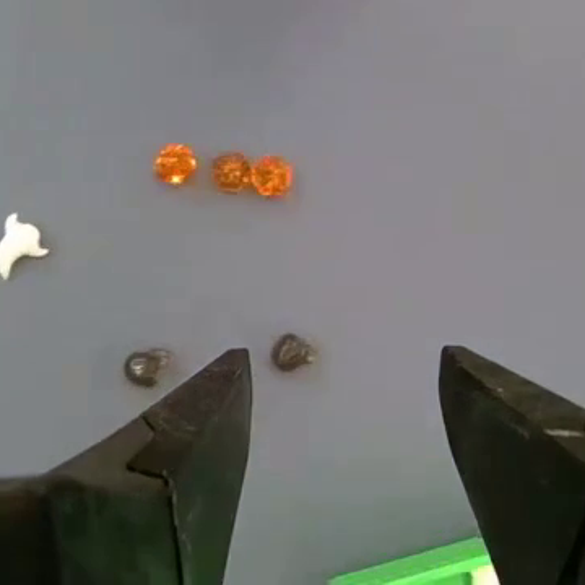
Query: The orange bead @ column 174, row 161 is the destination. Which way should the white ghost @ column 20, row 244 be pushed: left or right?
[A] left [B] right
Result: B
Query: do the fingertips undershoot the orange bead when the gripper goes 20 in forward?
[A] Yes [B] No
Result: B
